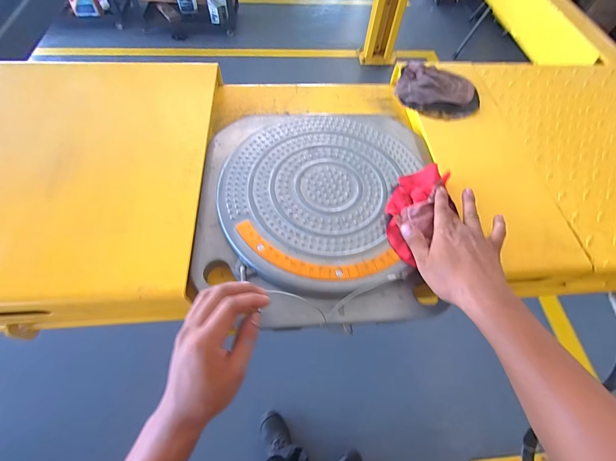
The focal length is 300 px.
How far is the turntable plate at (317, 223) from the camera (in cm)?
46.4
